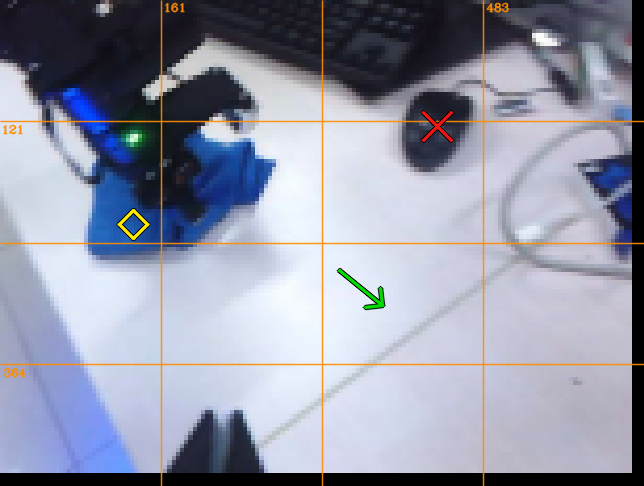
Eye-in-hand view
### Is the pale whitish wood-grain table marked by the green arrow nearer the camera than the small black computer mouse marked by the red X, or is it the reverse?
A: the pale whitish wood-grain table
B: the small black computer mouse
A

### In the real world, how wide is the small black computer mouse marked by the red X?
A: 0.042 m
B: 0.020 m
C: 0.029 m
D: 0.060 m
D

